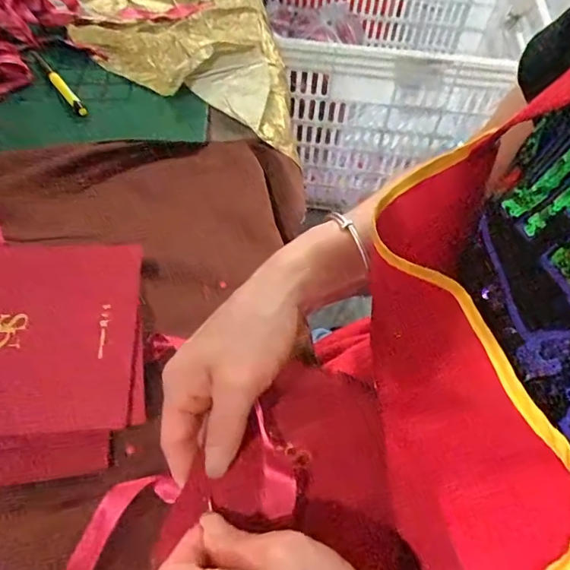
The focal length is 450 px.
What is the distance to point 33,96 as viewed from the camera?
0.48m

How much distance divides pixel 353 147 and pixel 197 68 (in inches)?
21.79

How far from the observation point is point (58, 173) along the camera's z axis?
16.55 inches

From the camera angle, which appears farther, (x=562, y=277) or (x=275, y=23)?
(x=275, y=23)

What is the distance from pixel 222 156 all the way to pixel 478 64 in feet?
1.93

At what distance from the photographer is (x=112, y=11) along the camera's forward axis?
573mm

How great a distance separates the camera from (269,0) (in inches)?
45.18

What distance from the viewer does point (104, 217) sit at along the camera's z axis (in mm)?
440

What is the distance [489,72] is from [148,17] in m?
0.59

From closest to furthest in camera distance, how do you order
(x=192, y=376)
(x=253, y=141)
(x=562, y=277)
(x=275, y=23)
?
1. (x=562, y=277)
2. (x=192, y=376)
3. (x=253, y=141)
4. (x=275, y=23)

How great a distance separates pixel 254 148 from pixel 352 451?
12.50 inches

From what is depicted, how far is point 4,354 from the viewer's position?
29.7 cm

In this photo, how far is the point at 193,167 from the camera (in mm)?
444

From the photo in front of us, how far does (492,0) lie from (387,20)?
0.26 metres

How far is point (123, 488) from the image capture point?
0.845 feet

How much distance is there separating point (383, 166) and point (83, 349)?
0.86 meters

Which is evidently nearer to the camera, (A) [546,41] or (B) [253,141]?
(A) [546,41]

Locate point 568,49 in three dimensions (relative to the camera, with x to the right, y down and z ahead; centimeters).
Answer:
(14.2, -11.8, 22.7)

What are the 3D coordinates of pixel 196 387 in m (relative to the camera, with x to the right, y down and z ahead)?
(-0.046, 0.053, 0.234)

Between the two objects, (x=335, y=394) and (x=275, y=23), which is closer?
(x=335, y=394)

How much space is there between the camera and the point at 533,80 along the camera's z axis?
23.9cm

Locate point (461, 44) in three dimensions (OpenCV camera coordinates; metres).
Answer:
(0.477, -0.649, 1.218)

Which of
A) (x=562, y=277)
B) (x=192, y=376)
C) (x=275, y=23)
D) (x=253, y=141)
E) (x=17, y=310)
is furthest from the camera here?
(x=275, y=23)
